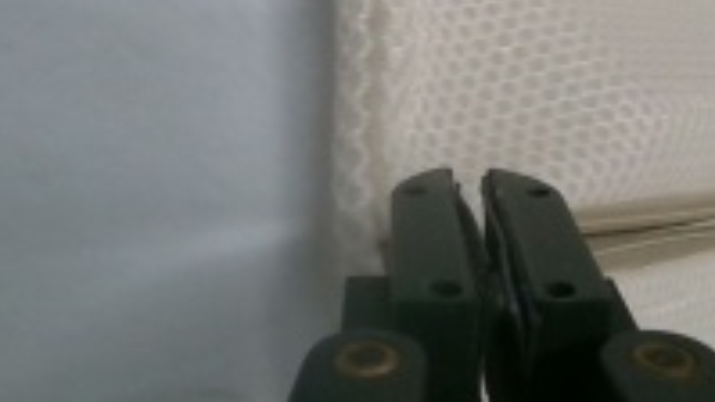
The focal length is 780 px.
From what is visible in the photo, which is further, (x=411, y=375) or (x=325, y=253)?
(x=325, y=253)

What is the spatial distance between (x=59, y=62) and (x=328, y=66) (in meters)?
0.042

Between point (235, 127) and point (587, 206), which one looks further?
point (587, 206)

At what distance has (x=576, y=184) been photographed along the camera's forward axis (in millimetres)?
174

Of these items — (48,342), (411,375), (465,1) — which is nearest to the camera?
(411,375)

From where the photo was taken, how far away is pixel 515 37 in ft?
0.531

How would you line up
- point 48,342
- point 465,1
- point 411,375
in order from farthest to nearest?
point 465,1
point 48,342
point 411,375

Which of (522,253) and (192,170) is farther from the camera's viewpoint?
(192,170)

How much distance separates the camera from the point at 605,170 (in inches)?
7.12

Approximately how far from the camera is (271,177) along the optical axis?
0.135 m

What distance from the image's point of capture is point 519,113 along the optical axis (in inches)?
6.35

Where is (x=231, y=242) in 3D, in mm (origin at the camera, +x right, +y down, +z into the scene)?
(-21, 7, 130)

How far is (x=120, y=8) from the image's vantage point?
11.7 centimetres

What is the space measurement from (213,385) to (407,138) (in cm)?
5.1

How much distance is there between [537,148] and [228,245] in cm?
7.1

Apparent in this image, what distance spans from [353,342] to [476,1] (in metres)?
0.100

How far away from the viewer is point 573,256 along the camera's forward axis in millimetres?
86

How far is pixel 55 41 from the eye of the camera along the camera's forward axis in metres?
0.111

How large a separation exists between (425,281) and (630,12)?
0.466 feet

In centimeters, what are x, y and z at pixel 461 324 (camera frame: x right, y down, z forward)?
(1.1, 1.3, 8.0)

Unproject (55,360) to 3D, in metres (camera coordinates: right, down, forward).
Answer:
(-0.042, 0.022, 0.110)

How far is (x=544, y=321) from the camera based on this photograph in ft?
0.255
